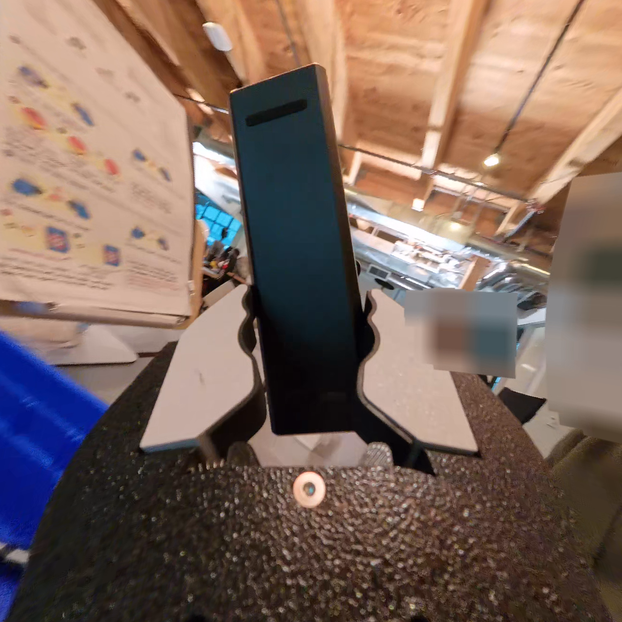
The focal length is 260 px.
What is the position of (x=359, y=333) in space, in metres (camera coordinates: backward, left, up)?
(-0.118, -0.022, -0.010)

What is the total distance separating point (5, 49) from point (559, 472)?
31.72 inches

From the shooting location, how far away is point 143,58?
4.221m

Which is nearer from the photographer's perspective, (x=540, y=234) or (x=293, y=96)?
(x=293, y=96)

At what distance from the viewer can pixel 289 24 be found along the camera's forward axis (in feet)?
9.097

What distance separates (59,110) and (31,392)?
0.328 metres

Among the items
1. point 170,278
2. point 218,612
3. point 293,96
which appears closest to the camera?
point 218,612

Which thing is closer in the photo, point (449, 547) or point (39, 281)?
point (449, 547)

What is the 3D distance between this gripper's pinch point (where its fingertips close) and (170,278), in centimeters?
41.0

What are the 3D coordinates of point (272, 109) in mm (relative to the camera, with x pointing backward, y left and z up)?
(-117, 17, 90)

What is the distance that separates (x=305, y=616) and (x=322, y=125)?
0.145m

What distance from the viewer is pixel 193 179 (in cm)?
53.9

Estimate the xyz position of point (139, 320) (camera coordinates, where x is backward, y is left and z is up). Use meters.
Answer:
(-0.386, 0.254, -0.014)

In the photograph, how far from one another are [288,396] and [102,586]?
0.281 ft

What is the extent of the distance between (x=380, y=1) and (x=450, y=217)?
2574 mm

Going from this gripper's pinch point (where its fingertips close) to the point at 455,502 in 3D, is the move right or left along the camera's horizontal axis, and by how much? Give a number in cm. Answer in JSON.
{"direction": "right", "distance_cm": 2.7}

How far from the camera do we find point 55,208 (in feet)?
0.975

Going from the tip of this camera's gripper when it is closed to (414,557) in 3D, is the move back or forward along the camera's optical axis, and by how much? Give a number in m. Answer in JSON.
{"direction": "back", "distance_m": 0.102}

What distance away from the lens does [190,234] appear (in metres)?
0.519

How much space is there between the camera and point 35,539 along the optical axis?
0.151ft

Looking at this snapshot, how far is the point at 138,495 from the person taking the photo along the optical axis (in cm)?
5.1

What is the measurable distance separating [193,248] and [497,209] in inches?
184.40

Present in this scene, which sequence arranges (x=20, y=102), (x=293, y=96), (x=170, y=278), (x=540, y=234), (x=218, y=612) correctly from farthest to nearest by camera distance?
1. (x=540, y=234)
2. (x=170, y=278)
3. (x=20, y=102)
4. (x=293, y=96)
5. (x=218, y=612)

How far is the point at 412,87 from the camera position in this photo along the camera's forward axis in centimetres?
272.8

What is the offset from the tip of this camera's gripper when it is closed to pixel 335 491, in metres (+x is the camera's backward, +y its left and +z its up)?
(0.094, -0.005, -0.044)

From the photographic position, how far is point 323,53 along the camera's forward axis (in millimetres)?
2627

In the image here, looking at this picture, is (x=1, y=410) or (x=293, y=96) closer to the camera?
(x=293, y=96)
